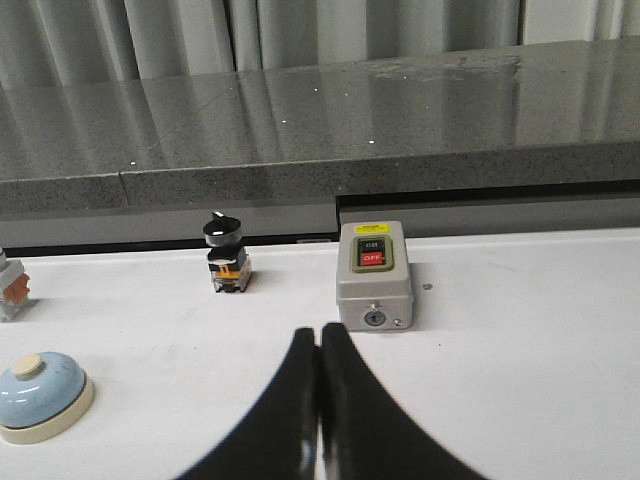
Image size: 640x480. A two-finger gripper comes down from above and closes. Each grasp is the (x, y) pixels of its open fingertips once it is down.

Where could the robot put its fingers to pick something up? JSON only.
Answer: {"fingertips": [[195, 252], [256, 239]]}

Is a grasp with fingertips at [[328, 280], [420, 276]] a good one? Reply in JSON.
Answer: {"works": true}

